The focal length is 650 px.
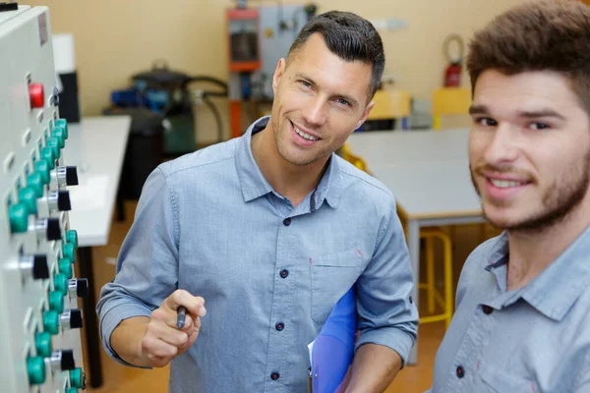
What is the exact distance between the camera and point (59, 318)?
1021 millimetres

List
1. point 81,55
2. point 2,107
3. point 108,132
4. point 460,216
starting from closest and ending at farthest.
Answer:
point 2,107, point 460,216, point 108,132, point 81,55

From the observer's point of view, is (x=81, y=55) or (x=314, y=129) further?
(x=81, y=55)

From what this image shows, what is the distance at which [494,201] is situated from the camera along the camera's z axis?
97cm

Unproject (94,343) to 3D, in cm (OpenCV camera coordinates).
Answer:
(-89, 65, 287)

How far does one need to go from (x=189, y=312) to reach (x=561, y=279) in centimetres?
60

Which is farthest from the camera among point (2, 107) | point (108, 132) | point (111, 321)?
point (108, 132)

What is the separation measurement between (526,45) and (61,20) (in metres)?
5.47

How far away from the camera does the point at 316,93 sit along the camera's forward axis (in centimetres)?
140

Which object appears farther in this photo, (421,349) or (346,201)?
(421,349)

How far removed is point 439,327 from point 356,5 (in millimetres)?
3507

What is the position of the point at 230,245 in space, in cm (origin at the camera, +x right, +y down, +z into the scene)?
(-14, 11, 143)

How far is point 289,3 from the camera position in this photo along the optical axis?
19.0 ft

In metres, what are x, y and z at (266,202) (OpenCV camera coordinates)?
(-0.06, 0.01, 1.45)

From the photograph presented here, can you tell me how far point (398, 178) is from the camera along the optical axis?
348 centimetres

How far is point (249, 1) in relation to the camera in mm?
5848

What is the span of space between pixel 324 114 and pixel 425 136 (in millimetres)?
3127

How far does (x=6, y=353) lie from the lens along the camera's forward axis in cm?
73

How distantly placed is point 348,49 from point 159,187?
51 centimetres

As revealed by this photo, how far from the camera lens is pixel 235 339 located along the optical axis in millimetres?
1428

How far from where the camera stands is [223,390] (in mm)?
1452

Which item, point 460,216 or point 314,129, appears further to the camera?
point 460,216

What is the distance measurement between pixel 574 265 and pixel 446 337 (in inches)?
12.8
